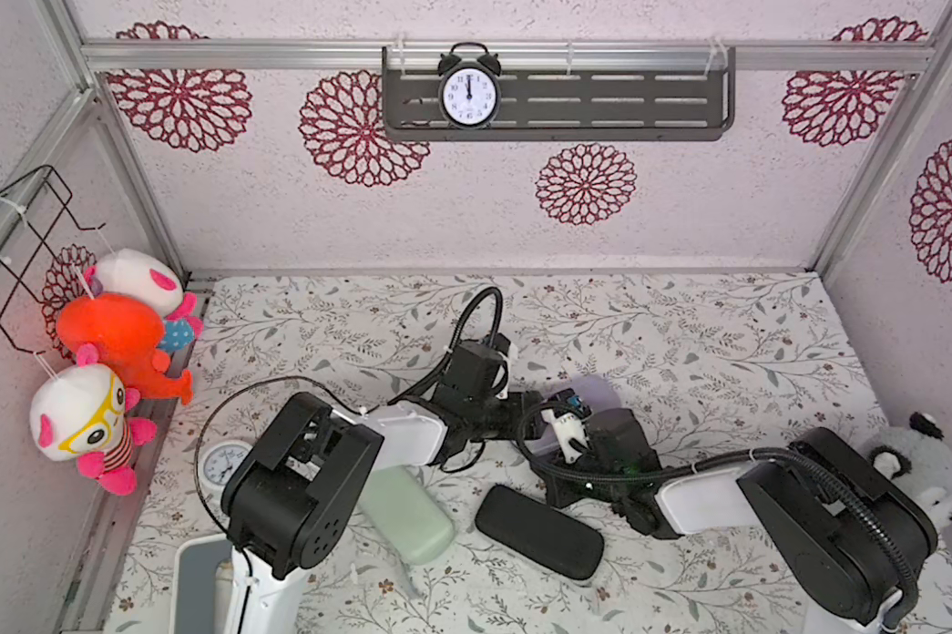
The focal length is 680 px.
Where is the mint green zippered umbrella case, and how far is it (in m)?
(415, 523), 0.910 m
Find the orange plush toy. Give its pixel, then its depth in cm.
(107, 328), 91.6 cm
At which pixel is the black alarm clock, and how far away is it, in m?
(470, 97), 0.920 m
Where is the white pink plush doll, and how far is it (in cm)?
(127, 272), 96.1 cm
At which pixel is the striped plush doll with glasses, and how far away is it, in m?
(79, 412), 0.813 m
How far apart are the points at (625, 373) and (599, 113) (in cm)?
40.8
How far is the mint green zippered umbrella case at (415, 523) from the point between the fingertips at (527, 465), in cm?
18.4
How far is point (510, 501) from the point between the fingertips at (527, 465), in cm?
7.4
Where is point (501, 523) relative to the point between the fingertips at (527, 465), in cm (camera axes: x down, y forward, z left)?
6.4, -7.3, 4.2
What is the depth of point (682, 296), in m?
1.215
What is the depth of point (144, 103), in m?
1.021
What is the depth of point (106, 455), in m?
0.880
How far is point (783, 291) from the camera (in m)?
1.218
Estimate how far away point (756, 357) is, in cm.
112.8
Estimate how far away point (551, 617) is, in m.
0.858
